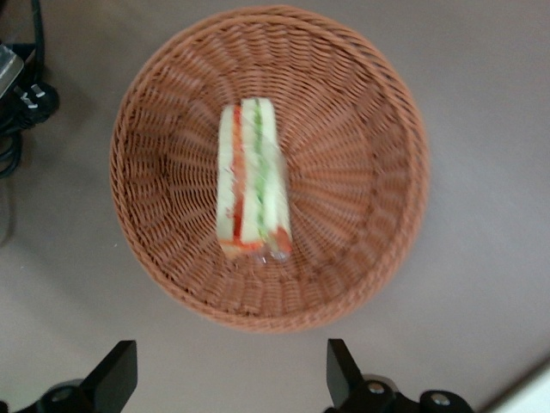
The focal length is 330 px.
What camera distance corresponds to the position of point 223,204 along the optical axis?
250mm

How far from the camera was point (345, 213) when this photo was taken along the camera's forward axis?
0.339 metres

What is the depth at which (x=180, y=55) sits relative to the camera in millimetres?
296

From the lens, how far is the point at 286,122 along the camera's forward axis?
1.082ft

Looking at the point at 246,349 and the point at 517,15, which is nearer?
the point at 517,15

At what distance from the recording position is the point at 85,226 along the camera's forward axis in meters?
0.396

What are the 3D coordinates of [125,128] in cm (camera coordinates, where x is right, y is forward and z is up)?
(-14.2, 30.8, 7.6)

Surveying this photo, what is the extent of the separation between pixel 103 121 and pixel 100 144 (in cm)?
2.5

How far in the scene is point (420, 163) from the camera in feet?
0.917

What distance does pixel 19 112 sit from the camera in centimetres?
35.4

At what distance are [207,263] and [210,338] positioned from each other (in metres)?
0.100

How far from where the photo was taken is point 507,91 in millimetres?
307

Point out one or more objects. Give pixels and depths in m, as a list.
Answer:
- basket (361, 259): 0.325 m
- sandwich (253, 183): 0.256 m

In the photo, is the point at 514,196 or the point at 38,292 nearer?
the point at 514,196

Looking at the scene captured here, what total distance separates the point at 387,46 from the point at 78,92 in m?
0.330

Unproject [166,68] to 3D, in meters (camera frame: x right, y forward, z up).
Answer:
(-0.100, 0.299, 0.128)

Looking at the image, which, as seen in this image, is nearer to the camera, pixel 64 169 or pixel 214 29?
pixel 214 29

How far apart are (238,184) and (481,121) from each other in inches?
9.43
